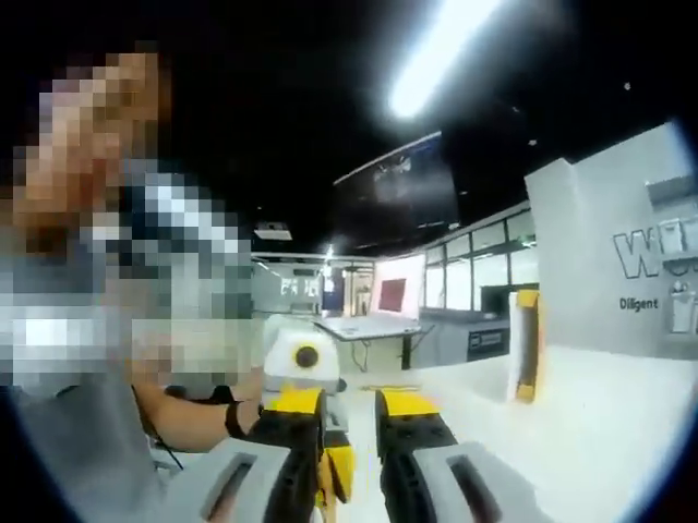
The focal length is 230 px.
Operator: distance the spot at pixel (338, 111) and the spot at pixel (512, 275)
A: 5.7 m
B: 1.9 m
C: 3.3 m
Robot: C
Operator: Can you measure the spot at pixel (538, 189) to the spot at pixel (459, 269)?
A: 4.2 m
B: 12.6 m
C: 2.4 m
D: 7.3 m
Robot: C
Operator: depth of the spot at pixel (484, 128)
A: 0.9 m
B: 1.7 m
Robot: B
